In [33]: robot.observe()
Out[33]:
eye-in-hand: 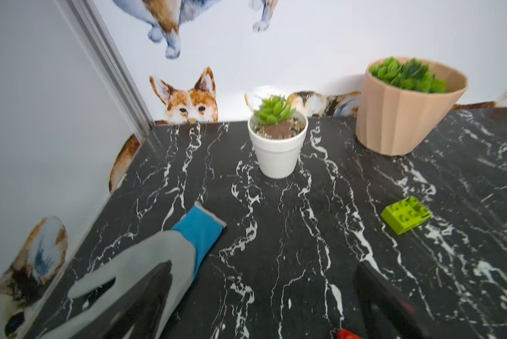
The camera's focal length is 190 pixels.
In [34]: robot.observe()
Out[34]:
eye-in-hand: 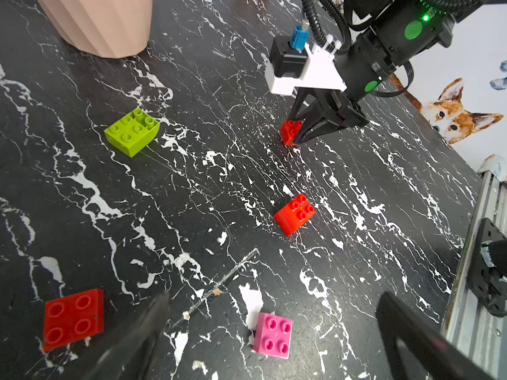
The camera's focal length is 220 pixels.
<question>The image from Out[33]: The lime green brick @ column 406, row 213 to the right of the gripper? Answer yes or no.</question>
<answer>yes</answer>
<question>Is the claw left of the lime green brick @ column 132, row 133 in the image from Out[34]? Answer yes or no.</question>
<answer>no</answer>
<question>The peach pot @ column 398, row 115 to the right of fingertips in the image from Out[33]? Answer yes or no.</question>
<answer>yes</answer>
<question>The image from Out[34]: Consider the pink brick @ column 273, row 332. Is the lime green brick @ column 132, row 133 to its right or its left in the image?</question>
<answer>left</answer>
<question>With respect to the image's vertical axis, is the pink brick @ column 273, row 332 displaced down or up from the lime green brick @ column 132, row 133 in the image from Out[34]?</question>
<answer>down</answer>
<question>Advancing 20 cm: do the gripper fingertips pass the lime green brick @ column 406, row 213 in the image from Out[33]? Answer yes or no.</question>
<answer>yes</answer>
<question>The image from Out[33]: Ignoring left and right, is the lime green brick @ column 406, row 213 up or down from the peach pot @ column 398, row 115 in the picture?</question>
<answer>down</answer>
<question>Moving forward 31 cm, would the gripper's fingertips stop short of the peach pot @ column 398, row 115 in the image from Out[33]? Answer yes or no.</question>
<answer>no</answer>
